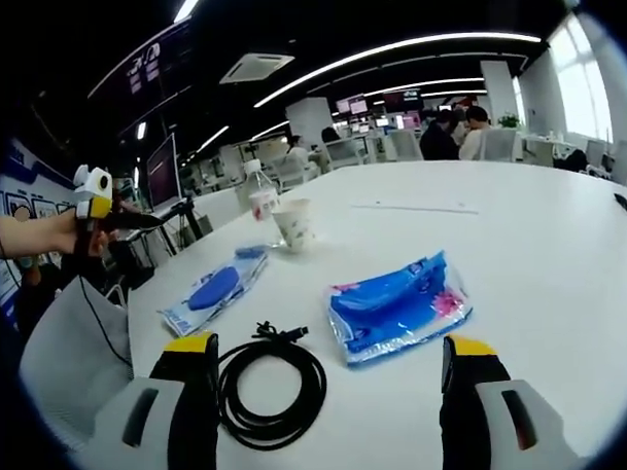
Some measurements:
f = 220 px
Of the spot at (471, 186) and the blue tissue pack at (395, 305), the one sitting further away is the spot at (471, 186).
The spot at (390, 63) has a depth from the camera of 145 inches.
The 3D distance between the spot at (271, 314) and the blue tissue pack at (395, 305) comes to 6 inches.
